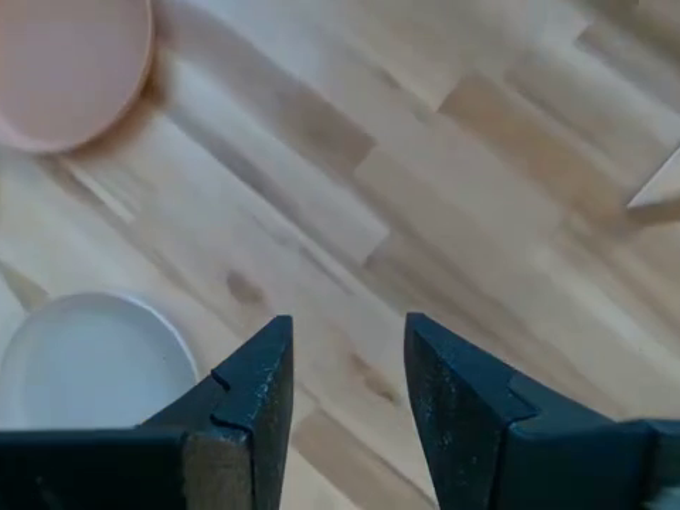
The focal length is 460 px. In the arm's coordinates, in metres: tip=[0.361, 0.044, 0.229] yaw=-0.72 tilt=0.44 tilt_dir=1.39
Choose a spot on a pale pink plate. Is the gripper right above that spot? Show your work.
Pale pink plate: pixel (48, 55)
Where the gripper would land: (396, 286)
Gap right in the image ≈ -0.295 m
Gap up in the image ≈ 0.198 m
Image right, in the arm's axes = (cos(yaw), sin(yaw)) = (cos(-0.72), sin(-0.72)) = (0.752, -0.659)
Image up, in the arm's axes = (-sin(yaw), cos(yaw)) = (0.659, 0.752)
Move = gap right × image right + gap up × image up = -0.295 × (0.752, -0.659) + 0.198 × (0.659, 0.752) = (-0.091, 0.343) m
Goal = tip + move = (0.361, 0.044) + (-0.091, 0.343) = (0.270, 0.387) m
Distance to move = √((-0.091)² + 0.343²) = 0.355 m
Lined up (within 0.02 m)? 0.355 ≥ 0.02, so no
